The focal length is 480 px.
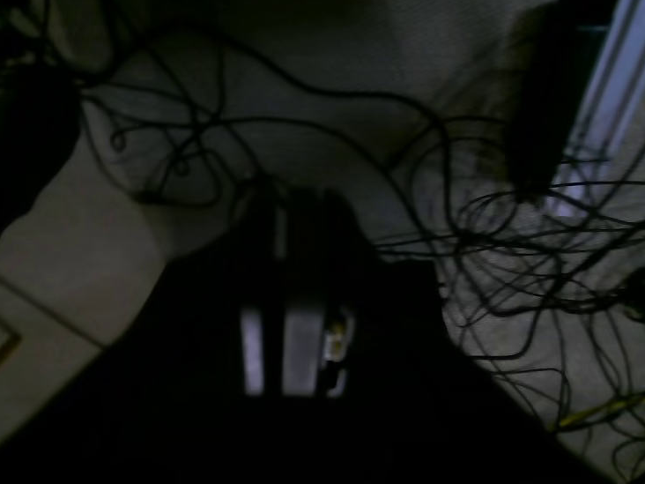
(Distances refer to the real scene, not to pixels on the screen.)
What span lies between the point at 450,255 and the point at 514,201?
13.4cm

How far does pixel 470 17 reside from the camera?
2.017 ft

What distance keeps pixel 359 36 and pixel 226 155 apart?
278mm

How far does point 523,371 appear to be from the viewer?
37.41 inches

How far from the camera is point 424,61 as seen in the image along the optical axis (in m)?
0.653

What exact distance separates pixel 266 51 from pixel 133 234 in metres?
0.456

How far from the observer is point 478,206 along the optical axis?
0.762 m

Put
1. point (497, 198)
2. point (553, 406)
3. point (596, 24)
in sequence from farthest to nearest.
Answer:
point (553, 406)
point (497, 198)
point (596, 24)

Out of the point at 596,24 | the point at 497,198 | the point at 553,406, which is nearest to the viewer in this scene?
the point at 596,24

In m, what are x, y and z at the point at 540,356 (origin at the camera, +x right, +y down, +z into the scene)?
(0.407, 0.216, 0.922)

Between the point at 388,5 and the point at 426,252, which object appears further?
the point at 426,252

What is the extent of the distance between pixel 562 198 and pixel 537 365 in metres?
0.402

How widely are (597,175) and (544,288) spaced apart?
0.796 feet

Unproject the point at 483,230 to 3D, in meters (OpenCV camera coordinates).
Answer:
(0.254, -0.018, 0.786)

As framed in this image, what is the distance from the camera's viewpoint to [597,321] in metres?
0.854

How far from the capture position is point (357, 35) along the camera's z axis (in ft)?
2.117

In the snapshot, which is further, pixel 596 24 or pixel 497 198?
pixel 497 198

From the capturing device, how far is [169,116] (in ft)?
2.480

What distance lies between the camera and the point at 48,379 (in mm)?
1284

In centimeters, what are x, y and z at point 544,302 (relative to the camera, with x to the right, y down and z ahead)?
(37.8, 10.5, 84.7)

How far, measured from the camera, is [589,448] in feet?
3.422

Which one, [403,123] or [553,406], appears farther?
[553,406]

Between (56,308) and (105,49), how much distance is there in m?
0.663
